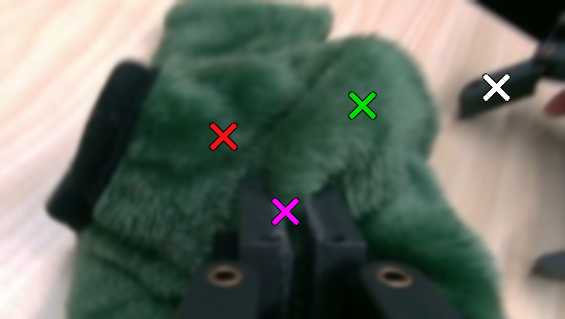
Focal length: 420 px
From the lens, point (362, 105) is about 3.9 inches away.
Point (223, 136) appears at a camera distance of 4.1 inches.
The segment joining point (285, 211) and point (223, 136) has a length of 1.0 inches.
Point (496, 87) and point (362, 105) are 6.5 inches apart.
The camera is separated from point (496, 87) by 9.2 inches.
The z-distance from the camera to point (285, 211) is 3.7 inches.
